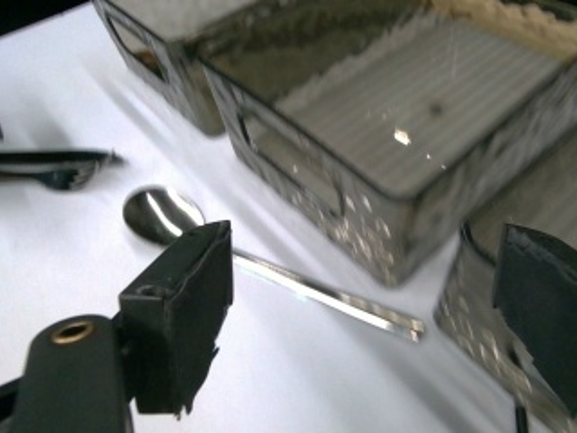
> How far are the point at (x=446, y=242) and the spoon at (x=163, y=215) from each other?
164 mm.
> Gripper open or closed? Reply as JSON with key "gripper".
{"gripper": "open"}
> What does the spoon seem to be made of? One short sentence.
The spoon seems to be made of shiny metal.
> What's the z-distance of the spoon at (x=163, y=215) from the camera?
239 mm.
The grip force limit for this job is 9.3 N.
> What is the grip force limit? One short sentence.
The grip force limit is 9.3 N.
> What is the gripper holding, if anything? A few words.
Nothing at the moment
